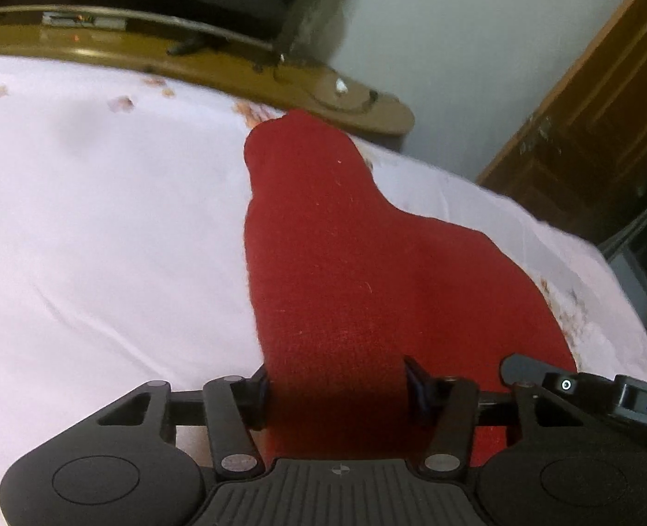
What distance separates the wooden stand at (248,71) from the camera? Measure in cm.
70.5 centimetres.
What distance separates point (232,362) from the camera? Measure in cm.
20.2 centimetres.
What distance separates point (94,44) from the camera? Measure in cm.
54.3 centimetres.
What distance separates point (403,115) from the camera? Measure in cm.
98.9 centimetres.
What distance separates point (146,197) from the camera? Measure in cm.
25.5 centimetres.
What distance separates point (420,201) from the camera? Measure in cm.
45.8 centimetres.
